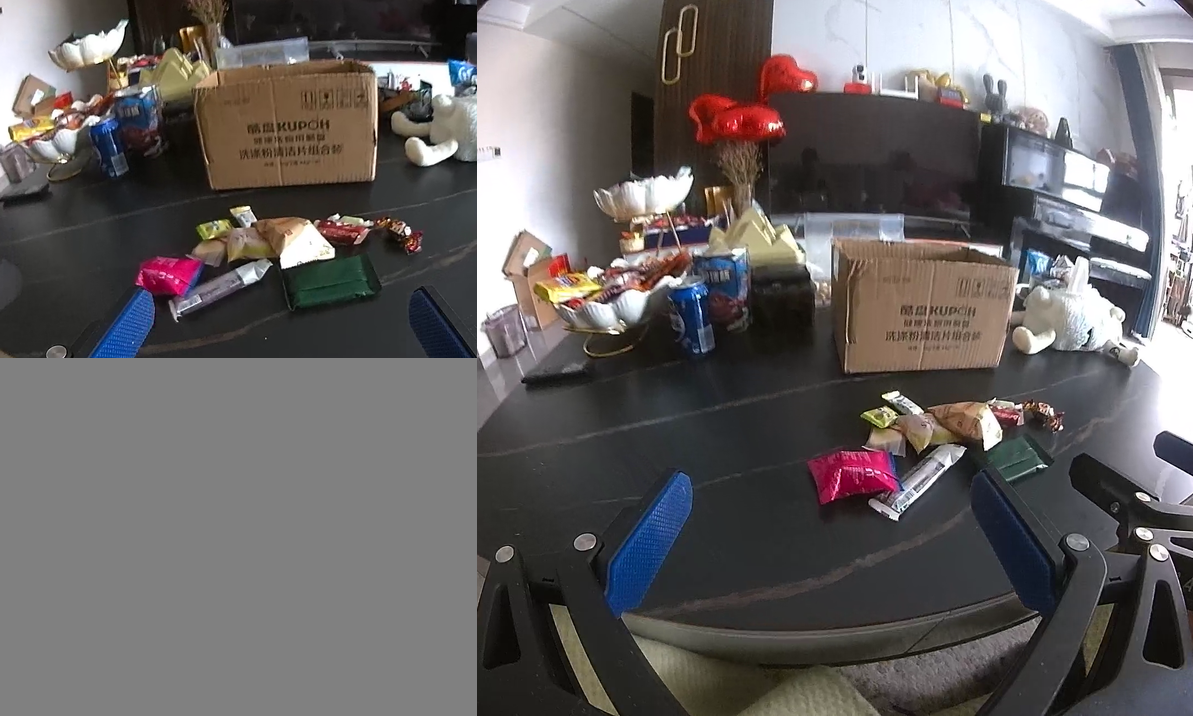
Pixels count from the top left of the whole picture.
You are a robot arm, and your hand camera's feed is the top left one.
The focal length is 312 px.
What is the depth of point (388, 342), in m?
0.223
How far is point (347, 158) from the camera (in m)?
0.399
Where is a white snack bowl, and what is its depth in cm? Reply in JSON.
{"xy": [63, 140], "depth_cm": 46.9}
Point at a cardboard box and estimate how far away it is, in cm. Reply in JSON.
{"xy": [287, 130], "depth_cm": 38.1}
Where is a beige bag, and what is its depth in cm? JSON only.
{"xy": [287, 233], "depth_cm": 29.3}
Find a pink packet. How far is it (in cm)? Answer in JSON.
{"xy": [167, 274], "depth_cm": 27.4}
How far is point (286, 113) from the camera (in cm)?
36.9
